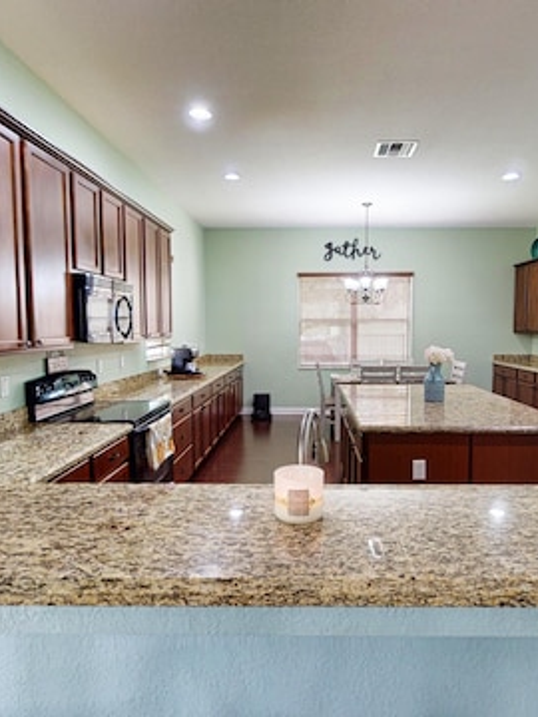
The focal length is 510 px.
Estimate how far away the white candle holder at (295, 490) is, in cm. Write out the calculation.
Opposite edges: (298, 464), (298, 524)
Physical size ≈ 10.0 cm
Size in the image = 524 − 464 = 60 px
Distance = focal length × physical size / size in the image = 510 × 10.0 / 60 = 85.0 cm
